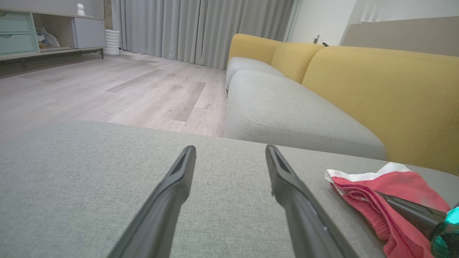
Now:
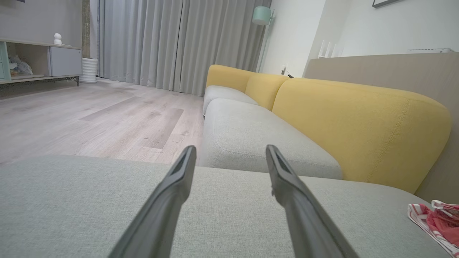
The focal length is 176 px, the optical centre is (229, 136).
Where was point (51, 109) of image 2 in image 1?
[79, 81]
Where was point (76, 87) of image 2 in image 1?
[101, 59]
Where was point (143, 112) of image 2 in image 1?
[165, 85]
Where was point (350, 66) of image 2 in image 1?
[402, 31]
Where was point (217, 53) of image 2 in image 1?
[241, 21]
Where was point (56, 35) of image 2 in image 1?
[78, 5]
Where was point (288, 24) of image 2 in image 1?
out of view
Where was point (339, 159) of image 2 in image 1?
[382, 139]
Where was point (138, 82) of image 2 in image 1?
[160, 55]
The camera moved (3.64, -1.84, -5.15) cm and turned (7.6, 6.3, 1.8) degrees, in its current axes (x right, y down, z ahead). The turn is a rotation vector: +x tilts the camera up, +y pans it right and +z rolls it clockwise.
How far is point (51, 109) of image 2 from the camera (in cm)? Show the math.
Match in image 1: (79, 81)
Lens distortion: too large to triangulate
Estimated depth ~ 140.8 cm
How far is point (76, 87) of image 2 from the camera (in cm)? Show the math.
Match in image 1: (101, 59)
Lens distortion: too large to triangulate
Estimated depth ~ 223.1 cm
